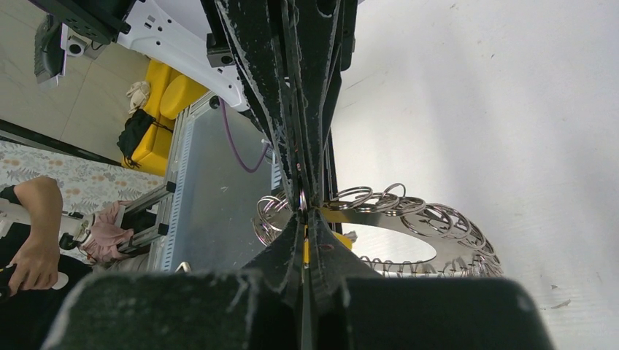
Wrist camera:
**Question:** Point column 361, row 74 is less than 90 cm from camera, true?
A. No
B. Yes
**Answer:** B.

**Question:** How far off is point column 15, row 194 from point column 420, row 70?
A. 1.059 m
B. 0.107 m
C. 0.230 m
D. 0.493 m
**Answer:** A.

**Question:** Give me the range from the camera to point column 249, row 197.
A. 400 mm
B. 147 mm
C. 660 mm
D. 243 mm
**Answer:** C.

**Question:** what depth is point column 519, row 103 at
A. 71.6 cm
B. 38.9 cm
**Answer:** B.

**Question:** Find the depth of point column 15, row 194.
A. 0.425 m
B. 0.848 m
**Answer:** B.

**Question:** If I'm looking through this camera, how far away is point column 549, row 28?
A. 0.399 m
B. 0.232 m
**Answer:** A.

